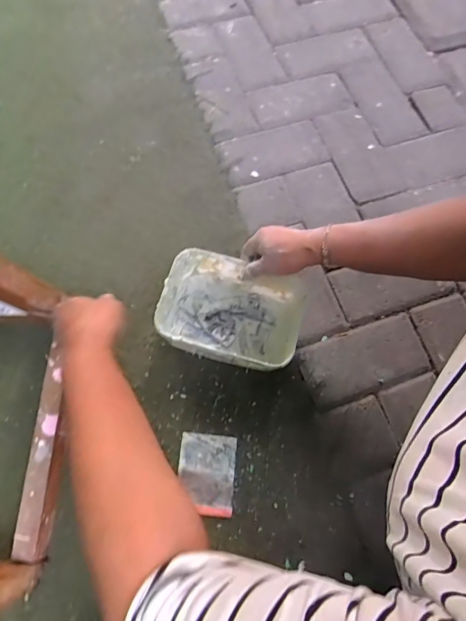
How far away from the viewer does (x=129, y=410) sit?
33.7 centimetres

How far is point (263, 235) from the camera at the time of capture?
1.791 feet

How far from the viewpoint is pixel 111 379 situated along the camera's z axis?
35.0cm

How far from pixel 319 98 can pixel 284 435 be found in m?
0.677

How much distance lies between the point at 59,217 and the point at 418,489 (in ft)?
2.132

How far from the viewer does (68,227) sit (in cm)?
68.5

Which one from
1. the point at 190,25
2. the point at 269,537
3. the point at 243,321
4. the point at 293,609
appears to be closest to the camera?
the point at 293,609

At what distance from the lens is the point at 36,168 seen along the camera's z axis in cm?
73.9

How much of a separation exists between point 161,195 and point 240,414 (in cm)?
39.6

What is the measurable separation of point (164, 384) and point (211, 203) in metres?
0.324

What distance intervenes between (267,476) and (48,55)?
2.950 ft

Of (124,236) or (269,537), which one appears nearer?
(269,537)

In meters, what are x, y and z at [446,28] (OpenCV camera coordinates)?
(0.484, -0.639, 0.925)

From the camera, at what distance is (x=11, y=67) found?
0.820 meters

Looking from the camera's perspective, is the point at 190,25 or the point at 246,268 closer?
the point at 246,268

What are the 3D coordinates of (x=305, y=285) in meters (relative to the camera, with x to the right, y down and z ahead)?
(0.124, -0.043, 0.701)

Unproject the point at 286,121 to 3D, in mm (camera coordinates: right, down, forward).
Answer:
(107, -377, 817)

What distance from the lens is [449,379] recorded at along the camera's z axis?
314 millimetres

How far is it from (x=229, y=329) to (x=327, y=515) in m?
0.304

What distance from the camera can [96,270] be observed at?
68.0 cm

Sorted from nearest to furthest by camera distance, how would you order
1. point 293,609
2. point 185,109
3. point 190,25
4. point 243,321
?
point 293,609 < point 243,321 < point 185,109 < point 190,25

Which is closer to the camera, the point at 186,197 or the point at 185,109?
the point at 186,197

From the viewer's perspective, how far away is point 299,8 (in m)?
0.942
